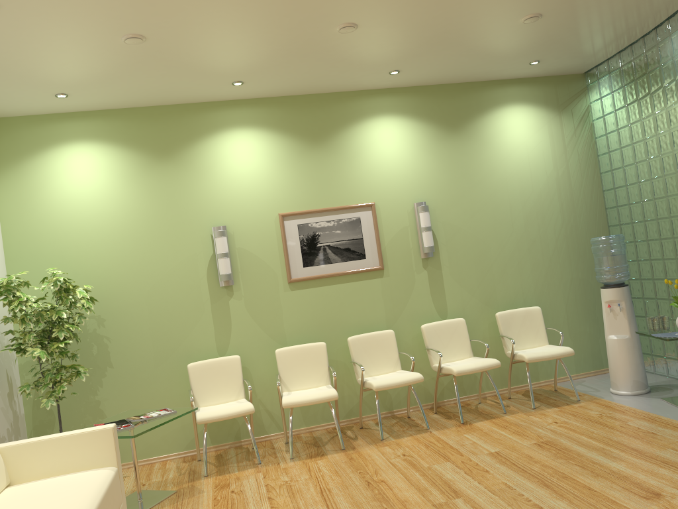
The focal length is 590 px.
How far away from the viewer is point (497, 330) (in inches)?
246

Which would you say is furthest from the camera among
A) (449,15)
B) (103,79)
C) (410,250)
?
(410,250)

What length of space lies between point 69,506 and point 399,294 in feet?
12.2

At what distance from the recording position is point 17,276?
5.33m

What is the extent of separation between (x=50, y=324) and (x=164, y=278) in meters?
1.12

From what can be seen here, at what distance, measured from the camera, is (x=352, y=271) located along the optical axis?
19.5 feet

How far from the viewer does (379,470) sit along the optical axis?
4.45 meters

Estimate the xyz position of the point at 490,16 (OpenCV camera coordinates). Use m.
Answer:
(1.19, -1.87, 4.61)

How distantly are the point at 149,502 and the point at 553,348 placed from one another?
3828mm

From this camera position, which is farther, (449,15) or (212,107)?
(212,107)

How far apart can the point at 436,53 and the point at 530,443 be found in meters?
3.41

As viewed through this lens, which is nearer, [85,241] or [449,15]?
[449,15]

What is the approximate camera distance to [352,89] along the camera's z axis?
19.7ft

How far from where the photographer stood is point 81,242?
5453 mm

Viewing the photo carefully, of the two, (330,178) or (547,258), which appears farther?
(547,258)

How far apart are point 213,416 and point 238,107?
2.96 metres

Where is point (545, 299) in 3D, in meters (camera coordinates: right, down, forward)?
(2.24, 0.49, 6.39)

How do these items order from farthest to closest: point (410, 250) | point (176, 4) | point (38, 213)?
point (410, 250)
point (38, 213)
point (176, 4)

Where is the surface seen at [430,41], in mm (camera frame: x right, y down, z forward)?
(771, -1802, 4971)

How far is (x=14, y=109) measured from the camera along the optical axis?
5.22 m

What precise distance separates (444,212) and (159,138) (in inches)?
117

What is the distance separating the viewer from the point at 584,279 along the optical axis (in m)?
6.49

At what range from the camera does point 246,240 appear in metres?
5.76
